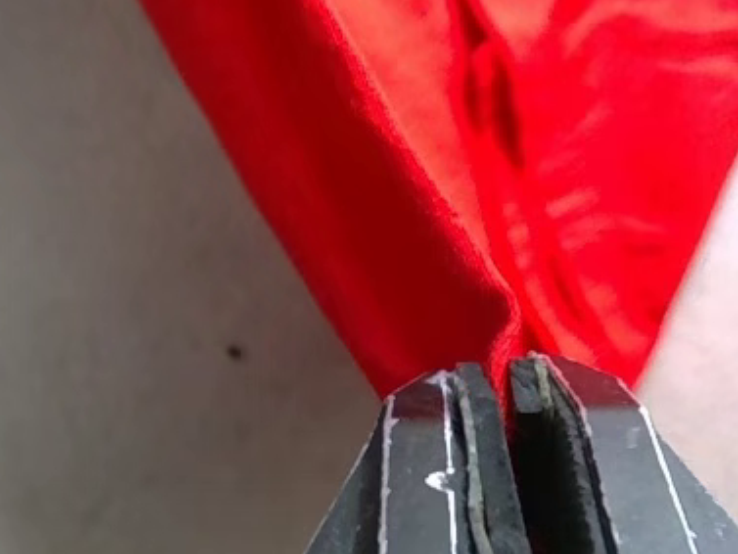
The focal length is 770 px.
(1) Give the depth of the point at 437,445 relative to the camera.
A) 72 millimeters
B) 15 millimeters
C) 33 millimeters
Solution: A)
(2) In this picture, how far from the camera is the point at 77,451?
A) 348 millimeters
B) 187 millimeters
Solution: B)
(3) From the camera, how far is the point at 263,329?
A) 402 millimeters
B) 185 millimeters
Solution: B)
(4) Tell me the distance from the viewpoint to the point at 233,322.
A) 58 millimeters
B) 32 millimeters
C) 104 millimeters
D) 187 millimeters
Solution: D)
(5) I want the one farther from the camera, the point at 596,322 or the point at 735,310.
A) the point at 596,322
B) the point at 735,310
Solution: B)
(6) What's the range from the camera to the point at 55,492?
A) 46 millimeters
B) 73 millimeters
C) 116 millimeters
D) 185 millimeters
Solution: D)
